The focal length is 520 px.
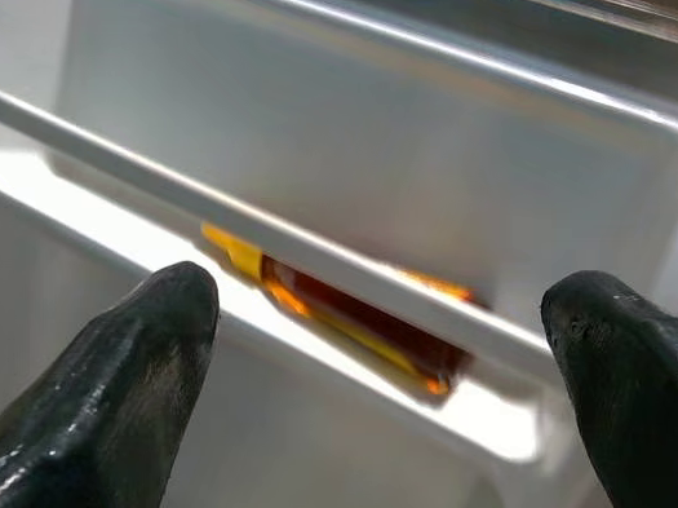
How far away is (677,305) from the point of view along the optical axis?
16.6 cm

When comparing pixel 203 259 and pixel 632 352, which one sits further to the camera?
pixel 203 259

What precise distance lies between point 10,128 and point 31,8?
0.068 m

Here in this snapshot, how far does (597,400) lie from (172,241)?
0.679 feet

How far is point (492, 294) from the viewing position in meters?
0.219

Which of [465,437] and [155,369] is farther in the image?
[465,437]

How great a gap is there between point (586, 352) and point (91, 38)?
300mm

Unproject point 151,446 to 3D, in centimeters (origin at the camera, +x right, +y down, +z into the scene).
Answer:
(-2.6, 2.7, 7.2)

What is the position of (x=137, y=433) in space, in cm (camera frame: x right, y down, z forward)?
(-2.6, 2.3, 6.7)

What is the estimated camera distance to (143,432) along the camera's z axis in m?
0.069

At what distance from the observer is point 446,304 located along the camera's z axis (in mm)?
180

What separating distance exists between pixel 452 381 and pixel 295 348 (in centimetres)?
6.3

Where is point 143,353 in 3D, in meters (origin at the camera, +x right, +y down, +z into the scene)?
(-0.026, 0.013, 0.069)

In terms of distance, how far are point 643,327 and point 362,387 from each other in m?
0.134

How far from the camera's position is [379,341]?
7.88 inches

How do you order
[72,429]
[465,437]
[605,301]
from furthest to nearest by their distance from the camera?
1. [465,437]
2. [605,301]
3. [72,429]

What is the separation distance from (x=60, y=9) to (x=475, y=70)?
22.5 centimetres

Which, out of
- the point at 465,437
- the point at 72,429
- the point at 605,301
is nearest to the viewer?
the point at 72,429

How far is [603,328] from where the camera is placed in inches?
3.24

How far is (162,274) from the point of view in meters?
0.091

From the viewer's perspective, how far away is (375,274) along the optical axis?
18.8cm

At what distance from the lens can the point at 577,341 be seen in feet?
0.296

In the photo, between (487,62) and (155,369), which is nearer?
(155,369)
